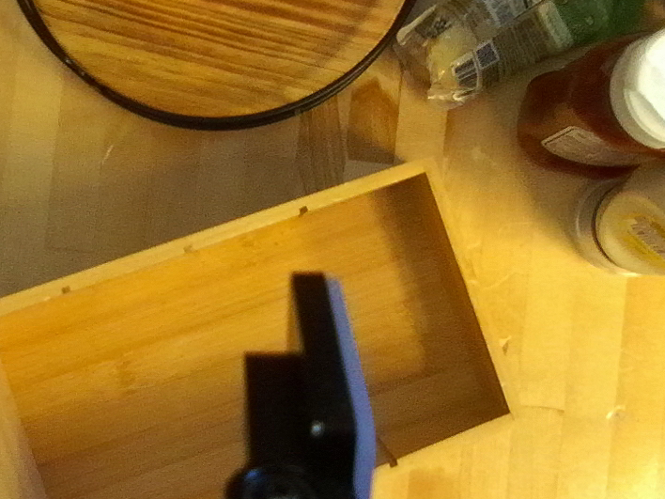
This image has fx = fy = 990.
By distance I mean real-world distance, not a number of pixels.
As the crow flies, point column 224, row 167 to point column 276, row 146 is 3.3 centimeters.
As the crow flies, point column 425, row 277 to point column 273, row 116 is 12.5 centimeters.
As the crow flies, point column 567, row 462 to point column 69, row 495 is 28.6 centimeters.
